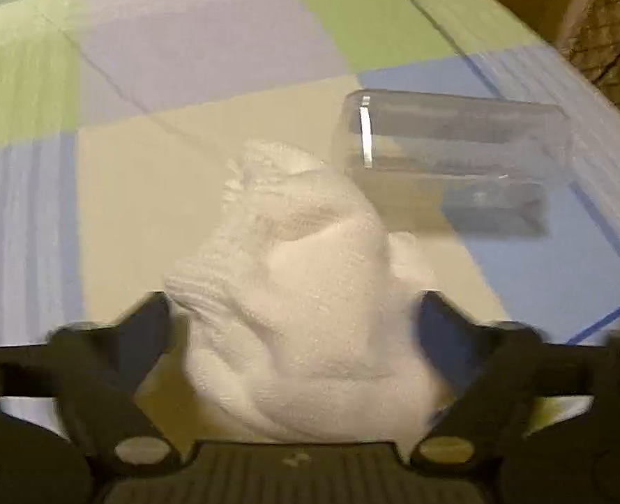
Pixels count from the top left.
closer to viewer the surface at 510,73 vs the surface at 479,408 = the surface at 479,408
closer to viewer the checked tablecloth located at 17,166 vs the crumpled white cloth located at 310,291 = the crumpled white cloth
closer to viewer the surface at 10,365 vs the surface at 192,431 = the surface at 10,365
